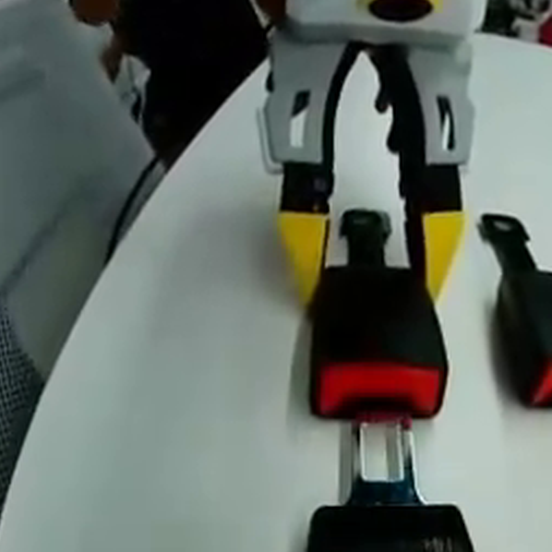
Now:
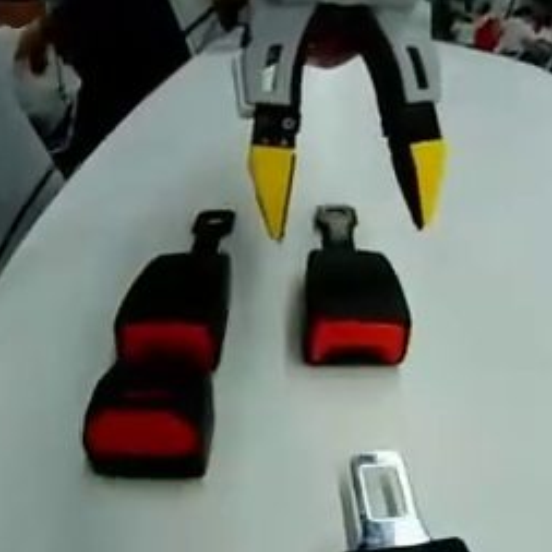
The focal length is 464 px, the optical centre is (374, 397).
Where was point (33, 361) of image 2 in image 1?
[171, 390]
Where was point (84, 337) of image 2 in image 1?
[237, 361]
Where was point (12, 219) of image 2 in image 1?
[112, 214]
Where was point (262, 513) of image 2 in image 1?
out of view
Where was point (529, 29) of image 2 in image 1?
out of view
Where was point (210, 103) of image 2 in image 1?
hidden
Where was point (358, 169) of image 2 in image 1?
[502, 175]
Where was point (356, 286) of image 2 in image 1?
out of view
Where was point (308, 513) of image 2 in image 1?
out of view
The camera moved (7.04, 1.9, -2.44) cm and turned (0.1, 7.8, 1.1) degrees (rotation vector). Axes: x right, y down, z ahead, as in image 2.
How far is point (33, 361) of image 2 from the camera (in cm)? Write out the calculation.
Match in image 1: (171, 390)
Lens distortion: too large to triangulate
Depth ~ 20.2 cm
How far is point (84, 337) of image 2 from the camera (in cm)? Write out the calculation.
Match in image 1: (237, 361)
Lens distortion: too large to triangulate
Depth ~ 21.8 cm
